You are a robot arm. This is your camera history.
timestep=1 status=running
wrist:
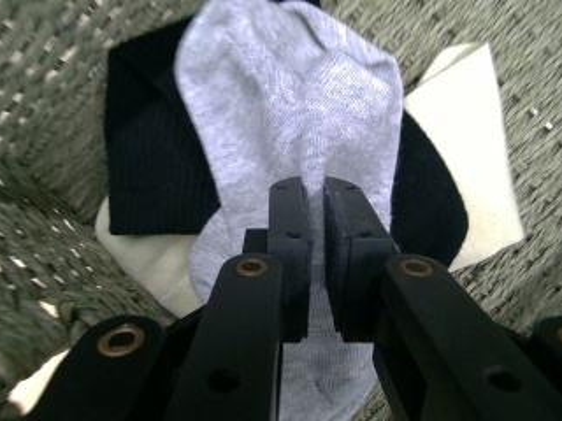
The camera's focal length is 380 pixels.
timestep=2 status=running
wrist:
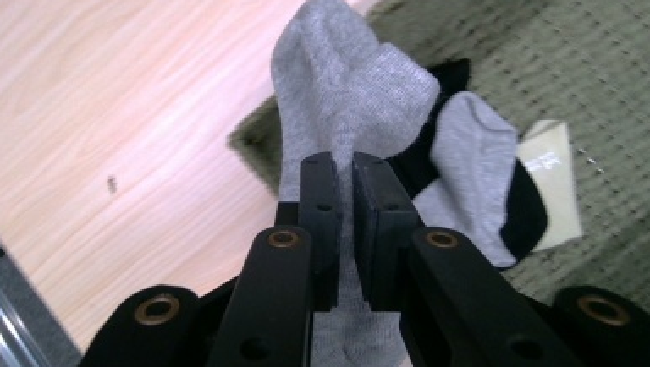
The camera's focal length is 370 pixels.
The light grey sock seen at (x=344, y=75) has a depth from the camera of 12.6 cm.
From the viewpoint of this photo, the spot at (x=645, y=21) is 28.6 cm away.
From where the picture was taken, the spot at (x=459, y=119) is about 25.2 cm away.
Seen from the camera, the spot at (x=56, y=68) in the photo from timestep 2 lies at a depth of 31.5 cm.
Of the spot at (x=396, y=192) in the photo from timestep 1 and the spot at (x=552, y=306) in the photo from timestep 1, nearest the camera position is the spot at (x=396, y=192) in the photo from timestep 1.
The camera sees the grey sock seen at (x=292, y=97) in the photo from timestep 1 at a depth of 12.2 cm.
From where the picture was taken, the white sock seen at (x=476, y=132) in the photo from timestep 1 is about 15.7 cm away.
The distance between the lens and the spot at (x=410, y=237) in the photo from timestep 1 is 15.1 cm.
